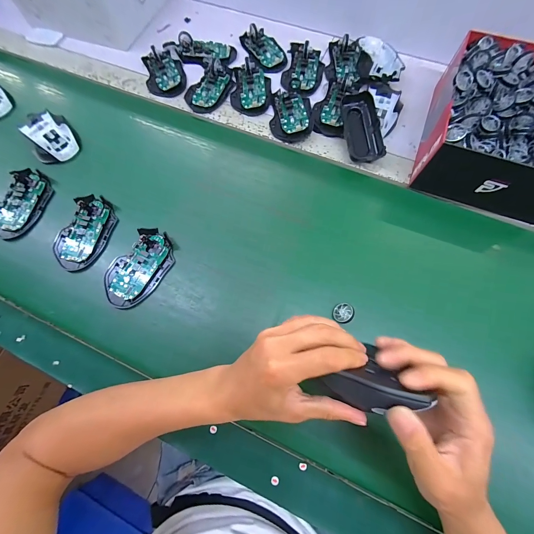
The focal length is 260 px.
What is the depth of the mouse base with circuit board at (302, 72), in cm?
47.8
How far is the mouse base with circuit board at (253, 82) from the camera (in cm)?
46.3
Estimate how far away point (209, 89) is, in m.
0.462
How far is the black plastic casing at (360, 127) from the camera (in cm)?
41.6
